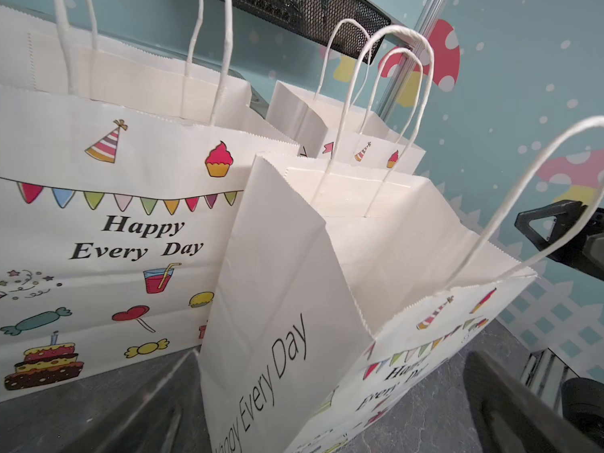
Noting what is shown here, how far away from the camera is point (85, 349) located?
0.893 feet

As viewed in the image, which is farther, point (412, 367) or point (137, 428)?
point (412, 367)

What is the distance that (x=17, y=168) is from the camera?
0.529 ft

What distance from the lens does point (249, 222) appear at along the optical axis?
0.200 meters

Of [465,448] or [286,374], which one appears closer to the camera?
[286,374]

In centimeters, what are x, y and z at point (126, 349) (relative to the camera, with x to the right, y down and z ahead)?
(-17.8, 11.7, 29.9)

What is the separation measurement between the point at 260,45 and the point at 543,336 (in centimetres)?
90.9

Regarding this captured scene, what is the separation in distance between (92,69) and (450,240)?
1.202 feet

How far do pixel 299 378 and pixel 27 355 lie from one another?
239 millimetres

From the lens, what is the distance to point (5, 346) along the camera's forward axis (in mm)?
230

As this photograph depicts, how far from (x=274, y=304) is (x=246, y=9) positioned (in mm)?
392

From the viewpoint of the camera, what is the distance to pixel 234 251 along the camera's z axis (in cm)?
22.3

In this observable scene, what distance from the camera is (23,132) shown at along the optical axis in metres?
0.153

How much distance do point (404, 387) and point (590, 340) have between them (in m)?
0.619

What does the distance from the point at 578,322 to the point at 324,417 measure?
2.362 ft

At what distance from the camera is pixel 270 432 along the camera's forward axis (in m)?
0.186

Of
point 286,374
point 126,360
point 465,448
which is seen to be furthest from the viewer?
point 465,448

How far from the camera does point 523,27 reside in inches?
22.39

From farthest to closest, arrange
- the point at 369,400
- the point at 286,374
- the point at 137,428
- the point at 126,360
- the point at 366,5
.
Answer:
the point at 366,5 > the point at 126,360 > the point at 369,400 > the point at 286,374 > the point at 137,428

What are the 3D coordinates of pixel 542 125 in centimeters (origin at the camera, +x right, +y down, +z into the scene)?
(55.3, -21.6, 56.2)

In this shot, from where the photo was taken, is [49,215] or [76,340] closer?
[49,215]

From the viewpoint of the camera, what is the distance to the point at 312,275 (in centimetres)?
14.6

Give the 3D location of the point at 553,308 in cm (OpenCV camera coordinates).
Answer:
(58.8, 17.8, 58.1)
